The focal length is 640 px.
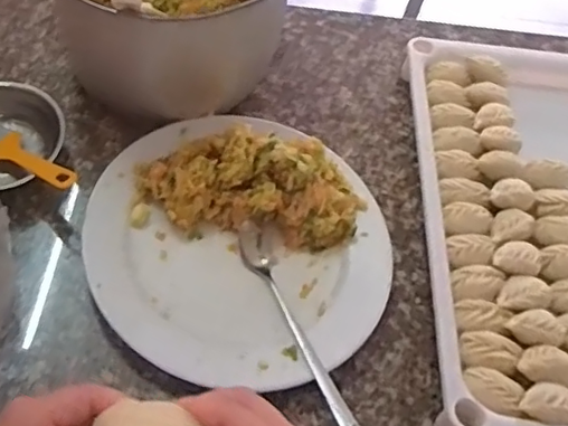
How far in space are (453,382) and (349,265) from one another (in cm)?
11.5

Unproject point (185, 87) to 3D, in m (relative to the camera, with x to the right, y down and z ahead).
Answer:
(-0.090, -0.113, 0.568)

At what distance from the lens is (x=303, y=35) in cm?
70.7

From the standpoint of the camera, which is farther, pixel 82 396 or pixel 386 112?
pixel 386 112

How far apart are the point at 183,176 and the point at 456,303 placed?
230 mm

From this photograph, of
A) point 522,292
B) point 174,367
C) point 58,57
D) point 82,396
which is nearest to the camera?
point 82,396

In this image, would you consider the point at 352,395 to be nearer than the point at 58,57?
Yes

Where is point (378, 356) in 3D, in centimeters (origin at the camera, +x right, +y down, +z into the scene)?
(6.7, 10.7, 53.5)

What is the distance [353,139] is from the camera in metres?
0.65

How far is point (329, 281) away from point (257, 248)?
62 mm

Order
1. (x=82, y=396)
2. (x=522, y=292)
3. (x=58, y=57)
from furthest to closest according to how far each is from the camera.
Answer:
(x=58, y=57), (x=522, y=292), (x=82, y=396)

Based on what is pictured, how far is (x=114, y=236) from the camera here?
52.6cm

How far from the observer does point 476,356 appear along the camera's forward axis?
20.21 inches

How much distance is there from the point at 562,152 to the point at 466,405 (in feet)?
1.15

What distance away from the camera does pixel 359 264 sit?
55.4cm

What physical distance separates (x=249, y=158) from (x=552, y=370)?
257 mm

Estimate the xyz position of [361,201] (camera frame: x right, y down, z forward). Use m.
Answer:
(0.062, -0.012, 0.575)

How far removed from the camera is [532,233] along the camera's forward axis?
0.58 meters

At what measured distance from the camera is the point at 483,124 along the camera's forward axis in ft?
2.03

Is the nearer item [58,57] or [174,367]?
[174,367]

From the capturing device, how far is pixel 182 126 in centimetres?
58.7

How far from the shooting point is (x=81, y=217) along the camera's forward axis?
21.17 inches

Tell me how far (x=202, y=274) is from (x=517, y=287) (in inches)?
9.28
